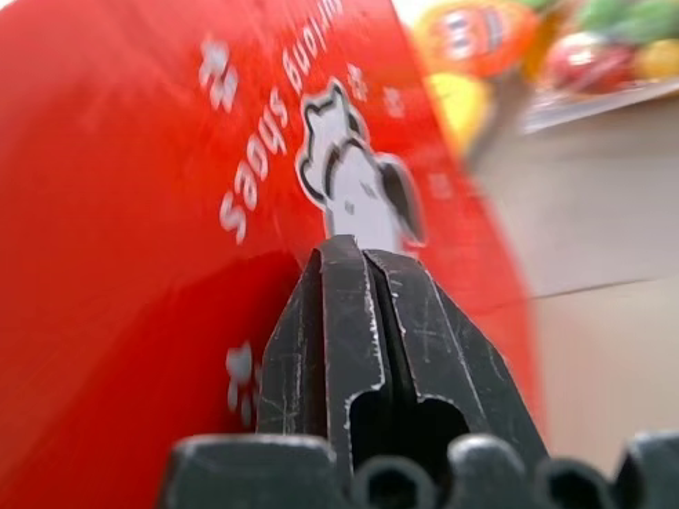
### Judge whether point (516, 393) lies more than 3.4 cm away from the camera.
Yes.

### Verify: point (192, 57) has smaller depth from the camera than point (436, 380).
No.

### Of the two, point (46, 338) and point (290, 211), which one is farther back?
Point (290, 211) is further away.

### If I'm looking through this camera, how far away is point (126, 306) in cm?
7.1 cm from the camera.

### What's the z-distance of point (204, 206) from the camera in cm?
8.2 cm from the camera.

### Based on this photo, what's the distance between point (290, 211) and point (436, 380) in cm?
That's roughly 4.9 cm.

